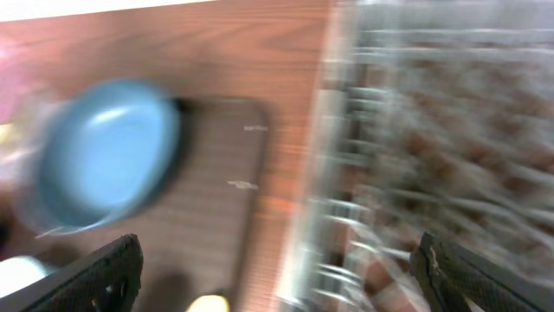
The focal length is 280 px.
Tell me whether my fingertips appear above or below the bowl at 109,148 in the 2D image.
below
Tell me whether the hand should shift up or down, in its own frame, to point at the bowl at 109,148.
down
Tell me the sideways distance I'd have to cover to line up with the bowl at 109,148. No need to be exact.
left: 23 cm
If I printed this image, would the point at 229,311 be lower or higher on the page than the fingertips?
lower
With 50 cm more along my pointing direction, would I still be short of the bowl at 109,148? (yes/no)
no
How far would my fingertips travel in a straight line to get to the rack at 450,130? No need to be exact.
26 cm
